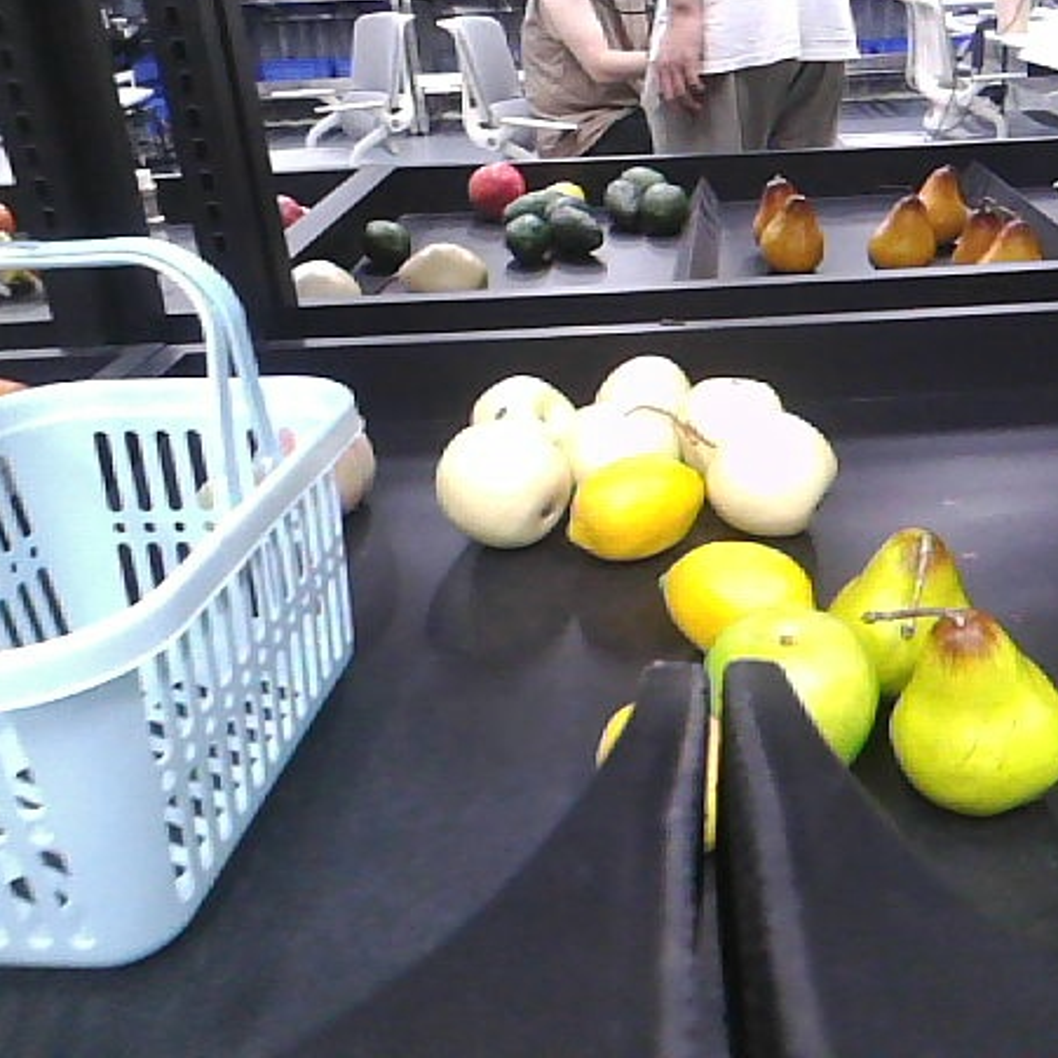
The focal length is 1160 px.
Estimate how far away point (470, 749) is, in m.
0.57
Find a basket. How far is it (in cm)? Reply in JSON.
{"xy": [148, 634], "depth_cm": 39.7}
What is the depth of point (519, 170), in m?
1.71
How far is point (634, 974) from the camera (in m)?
0.07
